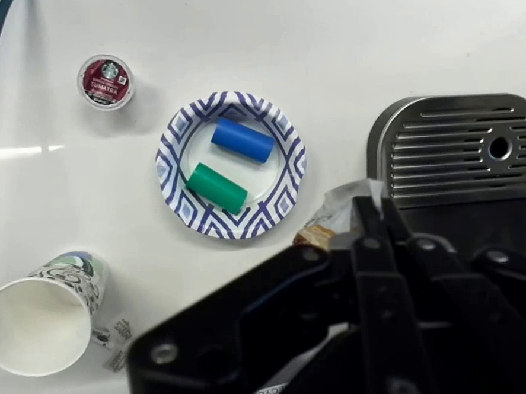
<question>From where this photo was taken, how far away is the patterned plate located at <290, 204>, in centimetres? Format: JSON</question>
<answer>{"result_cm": 45.6}</answer>
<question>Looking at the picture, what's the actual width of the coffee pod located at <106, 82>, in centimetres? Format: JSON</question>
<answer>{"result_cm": 4.8}</answer>
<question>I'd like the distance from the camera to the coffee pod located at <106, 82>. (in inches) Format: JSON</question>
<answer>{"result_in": 15.7}</answer>
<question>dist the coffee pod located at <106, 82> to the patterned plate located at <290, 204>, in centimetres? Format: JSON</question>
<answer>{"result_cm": 21.2}</answer>
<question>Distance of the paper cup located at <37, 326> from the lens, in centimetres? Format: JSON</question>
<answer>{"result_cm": 41.2}</answer>
